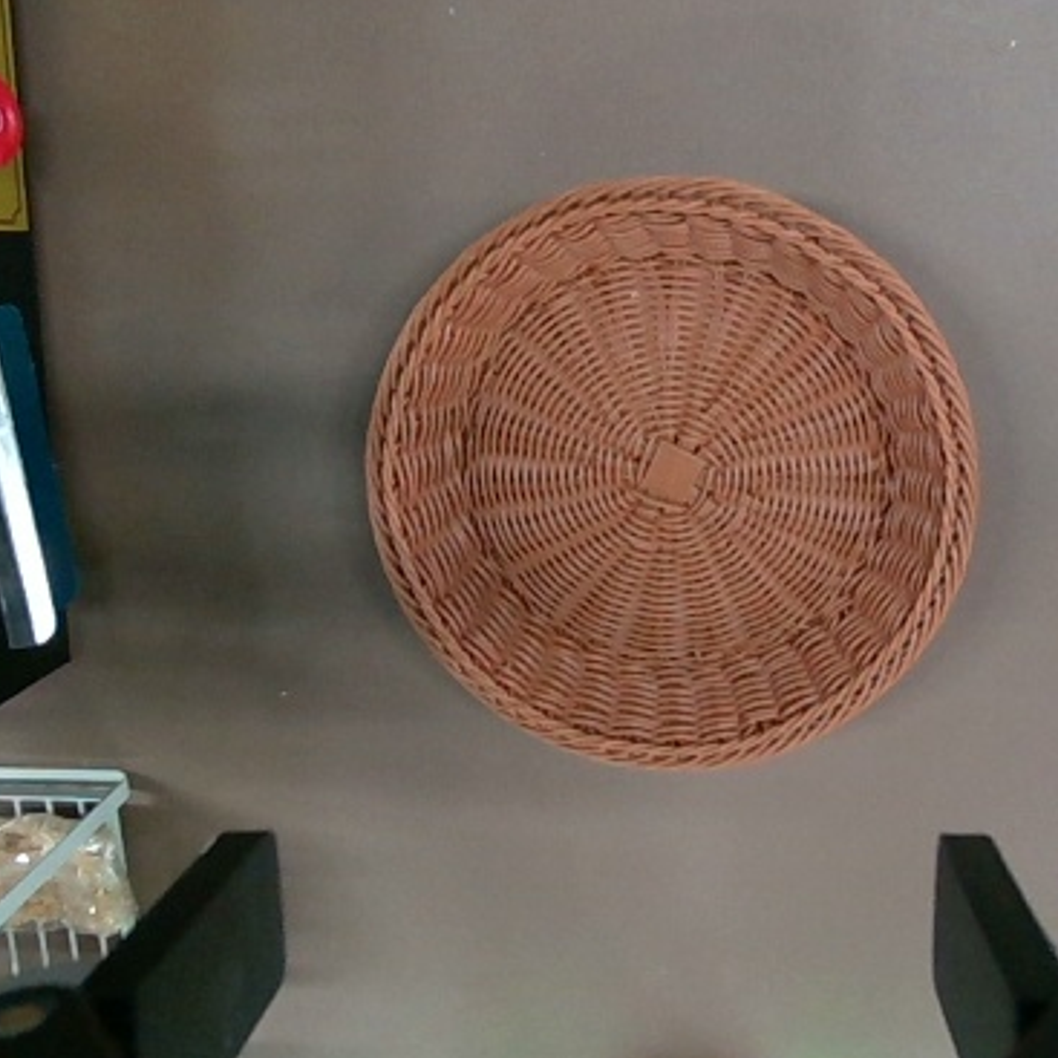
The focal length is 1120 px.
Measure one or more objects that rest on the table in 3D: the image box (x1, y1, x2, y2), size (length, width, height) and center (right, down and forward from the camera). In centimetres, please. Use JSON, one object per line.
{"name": "round wicker basket", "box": [366, 179, 977, 767], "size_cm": [28.4, 28.2, 5.5], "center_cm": [7.0, -2.5, 55.4]}

